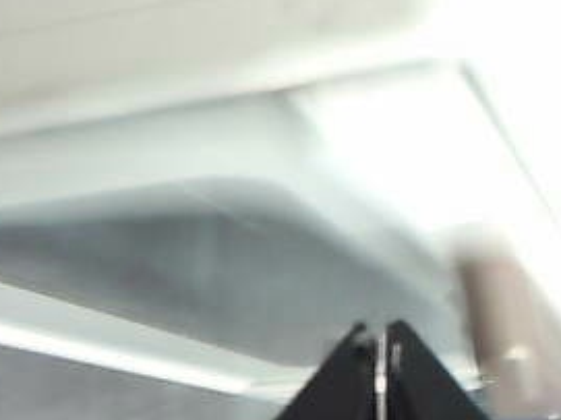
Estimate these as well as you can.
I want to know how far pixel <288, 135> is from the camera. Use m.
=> Roughly 0.139 m.
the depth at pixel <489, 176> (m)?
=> The depth is 0.156 m.
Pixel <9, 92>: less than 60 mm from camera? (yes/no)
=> No.
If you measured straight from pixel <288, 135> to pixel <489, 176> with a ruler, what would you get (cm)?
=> I get 3.9 cm.
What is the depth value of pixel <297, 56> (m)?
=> Roughly 0.118 m from the viewpoint.
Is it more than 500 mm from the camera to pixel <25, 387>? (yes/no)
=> No.
